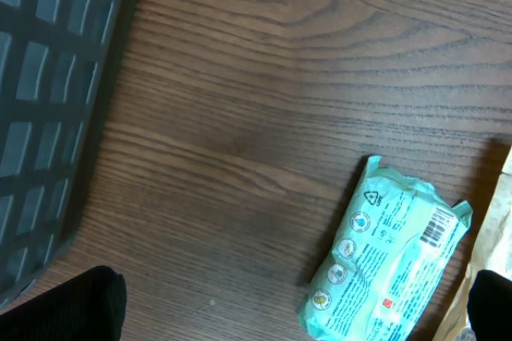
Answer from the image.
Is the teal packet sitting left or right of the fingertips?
right
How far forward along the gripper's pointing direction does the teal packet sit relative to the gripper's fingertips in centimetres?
10.0 cm
